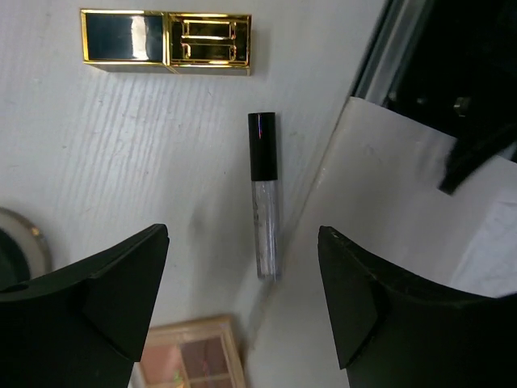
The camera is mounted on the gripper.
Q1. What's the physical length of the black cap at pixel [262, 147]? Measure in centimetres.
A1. Roughly 3.3 centimetres.

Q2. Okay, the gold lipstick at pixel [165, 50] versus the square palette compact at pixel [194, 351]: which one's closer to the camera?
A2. The gold lipstick sits closer.

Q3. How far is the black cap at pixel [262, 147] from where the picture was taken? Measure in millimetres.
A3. 157 millimetres or so.

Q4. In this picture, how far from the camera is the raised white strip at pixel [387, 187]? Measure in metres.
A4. About 0.169 metres.

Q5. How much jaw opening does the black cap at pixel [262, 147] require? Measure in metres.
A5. About 0.013 metres across.

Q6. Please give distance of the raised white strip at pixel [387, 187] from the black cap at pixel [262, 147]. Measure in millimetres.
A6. Approximately 71 millimetres.

